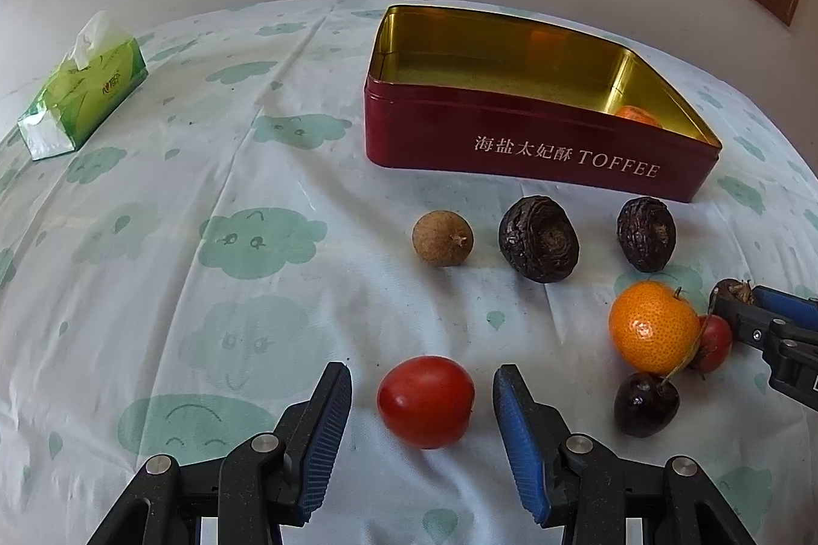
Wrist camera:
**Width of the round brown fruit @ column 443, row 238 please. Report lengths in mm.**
About 25 millimetres

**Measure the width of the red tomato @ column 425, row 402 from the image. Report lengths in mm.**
About 30 millimetres

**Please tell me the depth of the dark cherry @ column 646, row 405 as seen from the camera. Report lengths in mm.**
About 111 millimetres

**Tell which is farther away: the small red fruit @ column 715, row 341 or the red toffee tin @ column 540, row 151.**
The red toffee tin

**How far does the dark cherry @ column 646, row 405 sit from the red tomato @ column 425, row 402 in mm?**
About 81 millimetres

